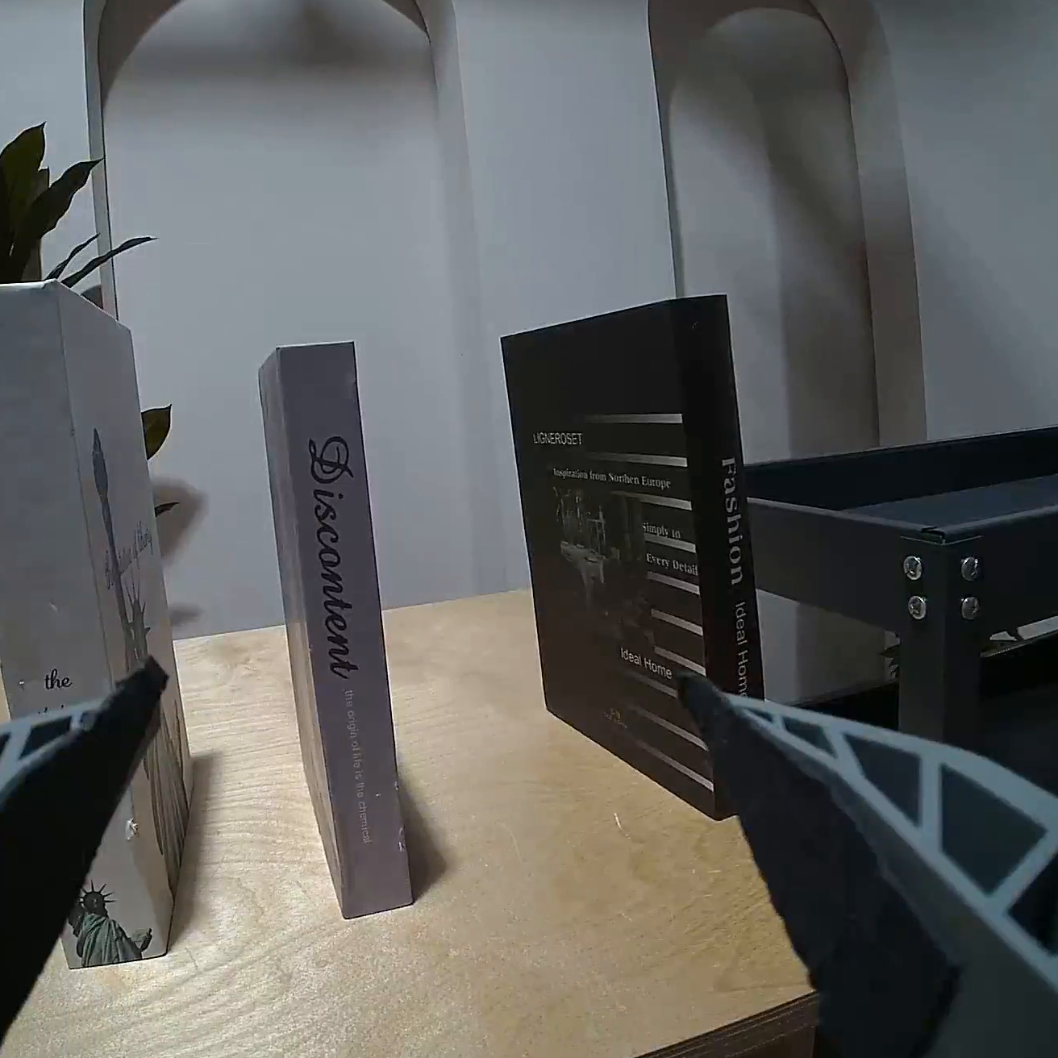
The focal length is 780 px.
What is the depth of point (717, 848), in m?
0.346
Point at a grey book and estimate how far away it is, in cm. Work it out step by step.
Location: (309, 381)
Endpoints: (304, 346), (364, 914)
Apparent span = √((364 - 304)² + (914 - 346)²) = 571 px
Physical span ≈ 23.8 cm
Distance = focal length × physical span / apparent span = 780 × 23.8 / 571 = 32.5 cm
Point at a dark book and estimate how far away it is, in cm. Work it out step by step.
Location: (624, 397)
Endpoints: (613, 313), (661, 783)
Apparent span = √((661 - 613)² + (783 - 313)²) = 472 px
Physical span ≈ 24.5 cm
Distance = focal length × physical span / apparent span = 780 × 24.5 / 472 = 40.5 cm
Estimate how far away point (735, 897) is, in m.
0.309
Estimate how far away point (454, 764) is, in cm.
45.7
